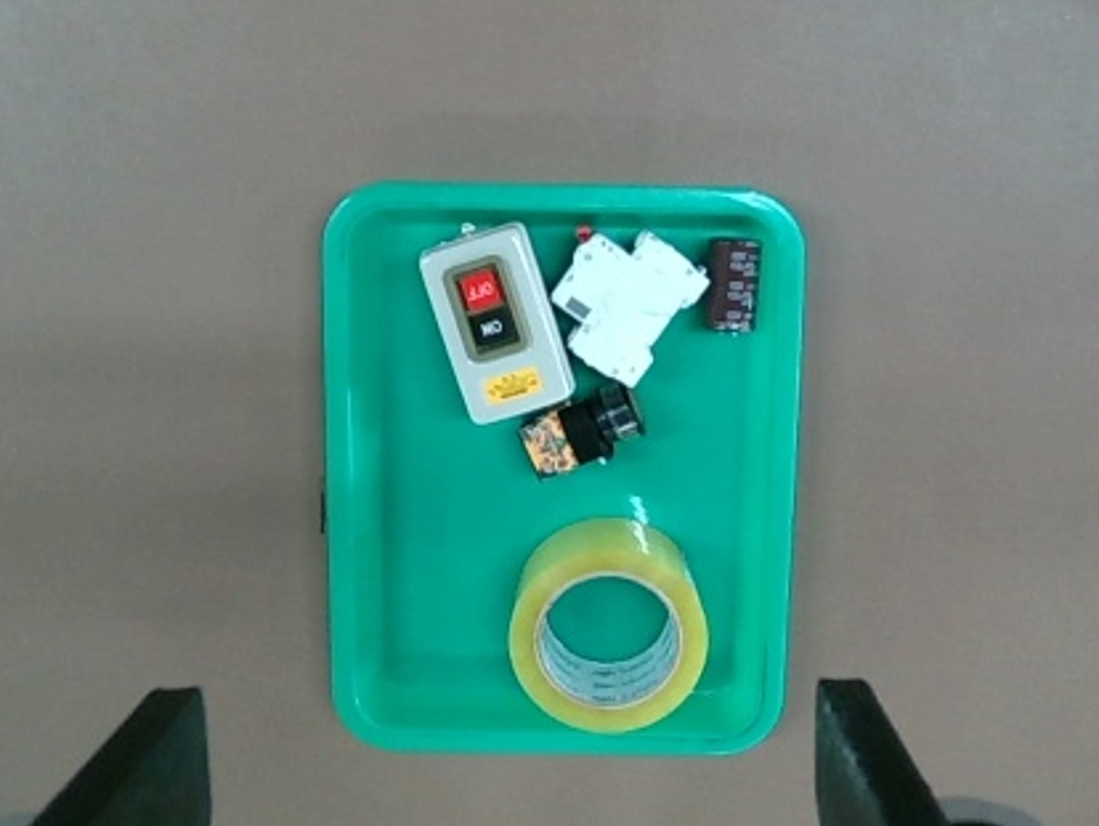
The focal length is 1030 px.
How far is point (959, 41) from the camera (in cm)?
56.5
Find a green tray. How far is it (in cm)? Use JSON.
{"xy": [441, 508], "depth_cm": 60.8}
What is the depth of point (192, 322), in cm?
59.0
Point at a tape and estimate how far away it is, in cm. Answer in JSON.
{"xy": [593, 694], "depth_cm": 58.9}
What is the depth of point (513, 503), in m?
0.608
